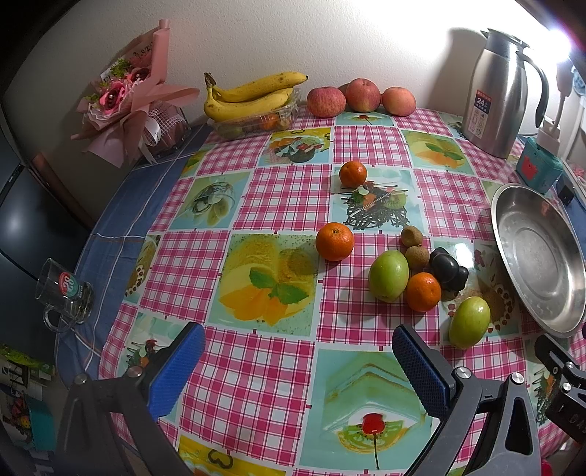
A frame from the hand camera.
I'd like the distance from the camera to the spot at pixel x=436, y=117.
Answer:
Looks like 36.1 cm.
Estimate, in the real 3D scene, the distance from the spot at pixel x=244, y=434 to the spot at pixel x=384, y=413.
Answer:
Just about 12.7 cm.
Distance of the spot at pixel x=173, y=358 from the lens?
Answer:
The spot at pixel x=173, y=358 sits about 7.4 cm away.
